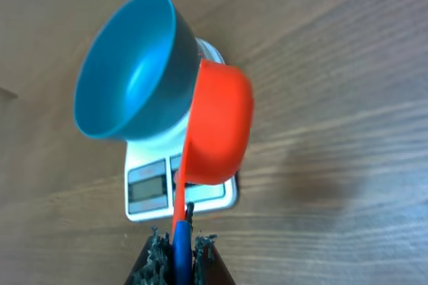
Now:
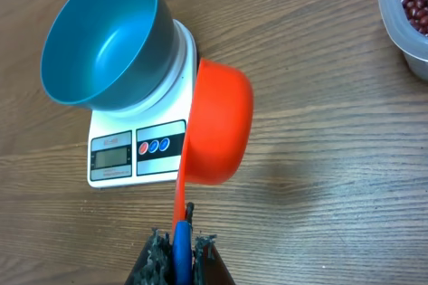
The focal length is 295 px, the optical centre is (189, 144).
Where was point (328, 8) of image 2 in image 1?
[369, 0]
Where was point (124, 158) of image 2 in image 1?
[160, 189]
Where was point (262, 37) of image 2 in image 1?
[296, 44]
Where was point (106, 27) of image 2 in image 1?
[135, 59]
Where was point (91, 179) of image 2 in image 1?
[129, 212]
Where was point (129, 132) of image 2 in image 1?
[163, 160]
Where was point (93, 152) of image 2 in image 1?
[130, 184]
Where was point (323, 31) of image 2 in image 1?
[367, 25]
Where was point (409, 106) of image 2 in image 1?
out of view
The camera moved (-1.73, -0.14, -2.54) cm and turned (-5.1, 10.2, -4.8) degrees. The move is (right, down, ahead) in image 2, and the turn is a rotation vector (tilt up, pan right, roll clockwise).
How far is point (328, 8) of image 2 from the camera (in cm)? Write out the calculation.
In image 1: (369, 0)
Lens distortion: small
With the camera's turn undone = (369, 0) rotated by (5.1, -10.2, 4.8) degrees = (321, -6)
Shift in y = -6 - 8 = -14 px
Pixels from centre = -6 - 144 = -150 px
Depth = (focal length * move down - pixels from centre * move ahead) / shift = (295 * (-0.14) - (-150) * (-2.54)) / (-14) = (-41.3 - 381) / (-14) = -422.3 / (-14) = 30.2 cm
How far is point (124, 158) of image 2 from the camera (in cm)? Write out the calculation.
In image 1: (160, 189)
Lens distortion: small
With the camera's turn undone = (160, 189) rotated by (5.1, -10.2, 4.8) degrees = (103, 159)
Shift in x = 103 - 124 = -21 px
Pixels from centre = 103 - 189 = -86 px
Depth = (focal length * move right - pixels from centre * move ahead) / shift = (295 * (-1.73) - (-86) * (-2.54)) / (-21) = (-510.35 - 218.44) / (-21) = -728.79 / (-21) = 34.7 cm
